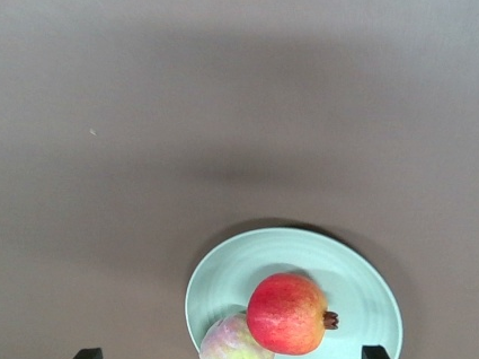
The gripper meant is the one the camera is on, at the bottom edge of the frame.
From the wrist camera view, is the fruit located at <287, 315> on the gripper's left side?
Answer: No
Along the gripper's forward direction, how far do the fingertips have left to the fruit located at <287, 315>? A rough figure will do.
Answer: It's 0.21 meters.
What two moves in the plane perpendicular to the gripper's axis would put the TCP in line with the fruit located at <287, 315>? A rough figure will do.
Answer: It's 0.04 meters right and 0.07 meters down.
